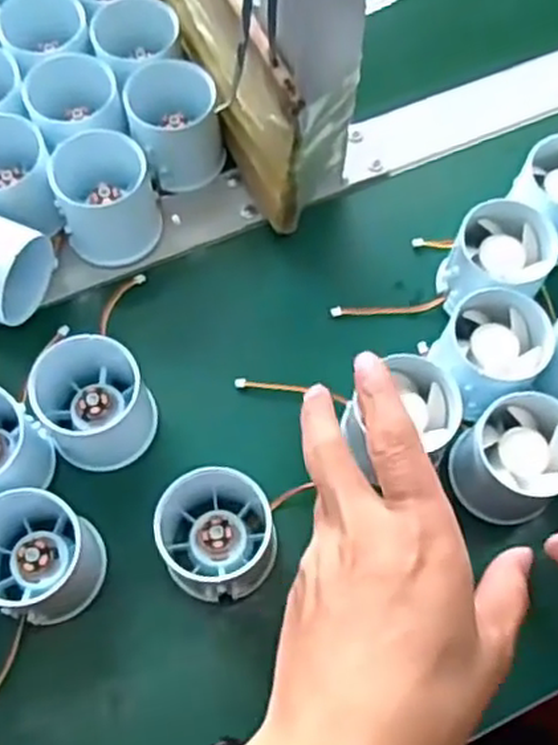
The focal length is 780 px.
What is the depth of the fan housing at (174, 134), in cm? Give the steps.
Edges: (174, 59), (174, 194)
True size: about 7.8 cm
Size in the image = 194 - 59 = 135 px
Depth = focal length * true size / size in the image = 780 * 7.8 / 135 = 45.1 cm
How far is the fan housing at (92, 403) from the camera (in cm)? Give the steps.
Edges: (61, 339), (125, 467)
True size: about 7.0 cm
Size in the image = sqrt((125 - 61)^2 + (467 - 339)^2) = 143 px
Depth = focal length * true size / size in the image = 780 * 7.0 / 143 = 38.2 cm
